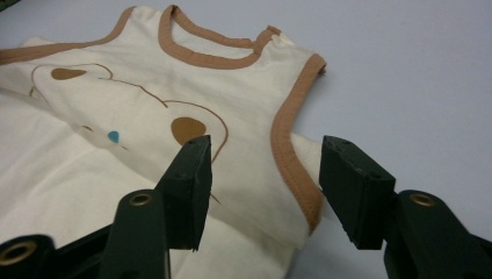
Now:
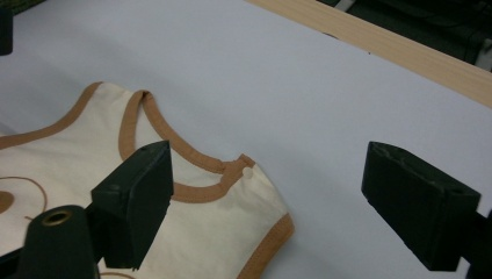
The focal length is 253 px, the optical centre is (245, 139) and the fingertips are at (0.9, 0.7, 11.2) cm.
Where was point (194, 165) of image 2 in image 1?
[228, 47]
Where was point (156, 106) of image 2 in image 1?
[184, 16]
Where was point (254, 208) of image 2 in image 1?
[288, 56]
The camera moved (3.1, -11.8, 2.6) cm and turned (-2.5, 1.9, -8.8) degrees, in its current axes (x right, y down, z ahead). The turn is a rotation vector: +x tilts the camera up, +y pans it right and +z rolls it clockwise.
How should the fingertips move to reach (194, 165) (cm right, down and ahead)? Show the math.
Same point in image 1: (228, 47)
Lens distortion: small
Corrected for the turn = (228, 47) rotated by (2.5, -1.9, 8.8) degrees = (235, 32)
Parallax in y = 32 - 165 = -133 px
Pixels from centre = 32 - 139 = -107 px
Depth = (focal length * move down - pixels from centre * move ahead) / parallax = (253 * (-11.8) - (-107) * 2.6) / (-133) = (-2985.4 - (-278.2)) / (-133) = -2707.2 / (-133) = 20.4 cm
Right of the camera = (x - centre x) * depth / focal length = (194 - 245) * 20.4 / 253 = -4.1 cm
Down from the camera = (y - centre y) * depth / focal length = (165 - 139) * 20.4 / 253 = 2.1 cm
From the fingertips = (right, down, depth) - fingertips = (-4.1, 2.1, 20.4) - (0.9, 0.7, 11.2) = (-5.0, 1.4, 9.2) cm
Between the fingers? no
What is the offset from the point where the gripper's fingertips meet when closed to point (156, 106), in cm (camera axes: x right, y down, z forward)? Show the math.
Same point in image 1: (184, 16)
Lens distortion: small
Corrected for the turn = (184, 16) rotated by (2.5, -1.9, 8.8) degrees = (195, -8)
Parallax in y = -8 - 106 = -114 px
Pixels from centre = -8 - 139 = -147 px
Depth = (focal length * move down - pixels from centre * move ahead) / parallax = (253 * (-11.8) - (-147) * 2.6) / (-114) = (-2985.4 - (-382.2)) / (-114) = -2603.2 / (-114) = 22.8 cm
Right of the camera = (x - centre x) * depth / focal length = (156 - 245) * 22.8 / 253 = -8.0 cm
Down from the camera = (y - centre y) * depth / focal length = (106 - 139) * 22.8 / 253 = -3.0 cm
From the fingertips = (right, down, depth) - fingertips = (-8.0, -3.0, 22.8) - (0.9, 0.7, 11.2) = (-8.9, -3.7, 11.6) cm
Between the fingers? no
